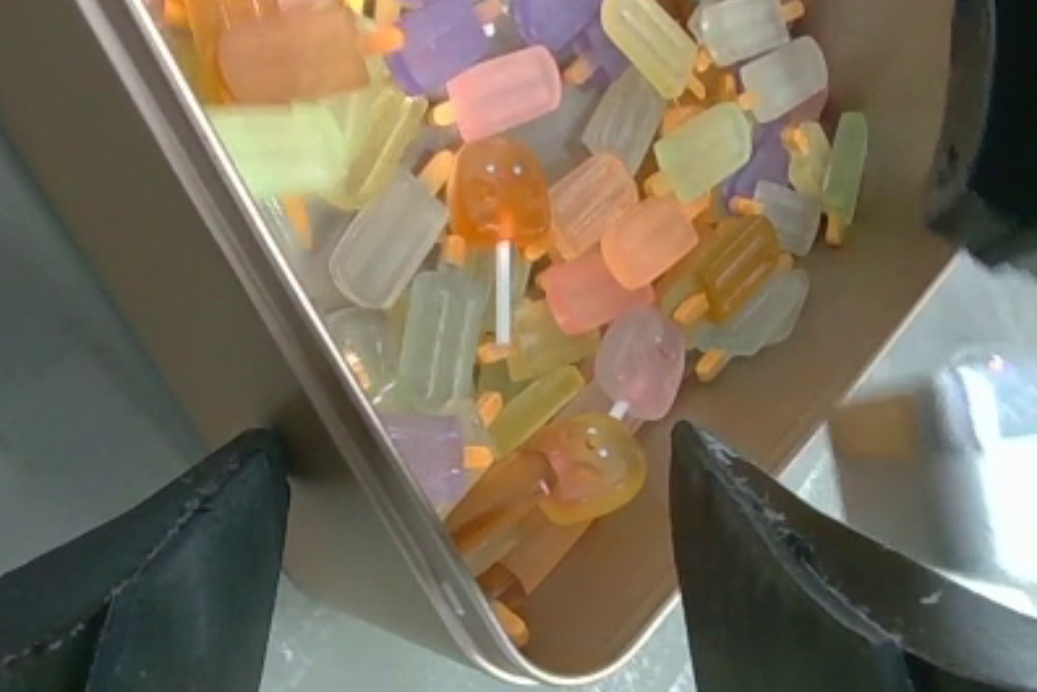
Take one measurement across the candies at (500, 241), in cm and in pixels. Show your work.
Actual size: about 4.0 cm
Edge pixels: (500, 139), (500, 343)
Size in pixels = 343 - 139 = 204 px
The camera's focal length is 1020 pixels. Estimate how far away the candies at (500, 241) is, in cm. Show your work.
Distance from the camera = focal length * actual size / size in pixels = 1020 * 4.0 / 204 = 20.0 cm
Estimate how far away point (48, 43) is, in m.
0.127
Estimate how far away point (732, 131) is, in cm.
23.5
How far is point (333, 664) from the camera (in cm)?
18.9
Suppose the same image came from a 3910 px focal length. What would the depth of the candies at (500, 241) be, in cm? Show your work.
Distance from the camera = focal length * actual size / size in pixels = 3910 * 4.0 / 204 = 76.7 cm
